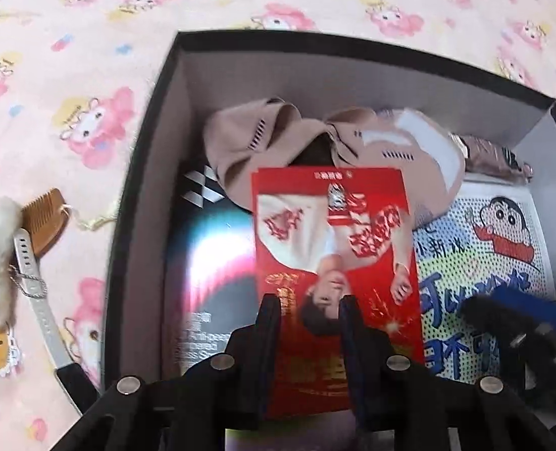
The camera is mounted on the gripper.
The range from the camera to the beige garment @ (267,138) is 192 millimeters.
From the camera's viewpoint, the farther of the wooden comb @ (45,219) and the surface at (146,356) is the wooden comb @ (45,219).
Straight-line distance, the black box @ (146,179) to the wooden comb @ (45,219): 146 millimeters.
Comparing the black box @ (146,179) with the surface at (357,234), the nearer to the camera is the black box @ (146,179).
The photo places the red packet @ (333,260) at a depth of 160 millimeters.
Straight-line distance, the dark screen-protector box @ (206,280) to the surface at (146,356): 54 millimeters.
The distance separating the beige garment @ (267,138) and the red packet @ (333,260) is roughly 87 millimeters.
